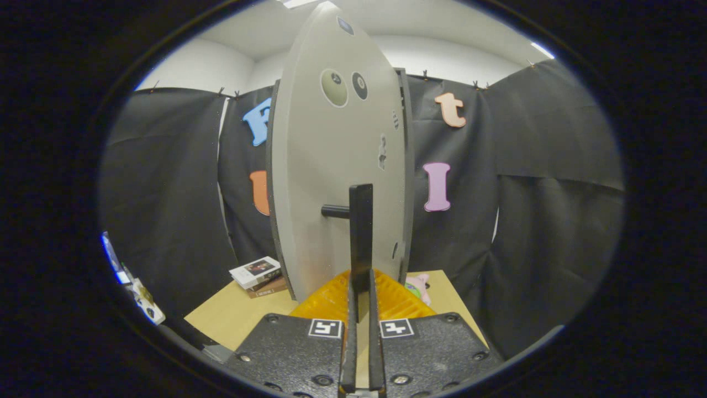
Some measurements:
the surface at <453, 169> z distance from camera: 872 mm.
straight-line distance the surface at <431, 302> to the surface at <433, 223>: 498 mm.
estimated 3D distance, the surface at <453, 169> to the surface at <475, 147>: 233 mm.
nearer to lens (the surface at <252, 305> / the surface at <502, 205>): The surface at <252, 305>.
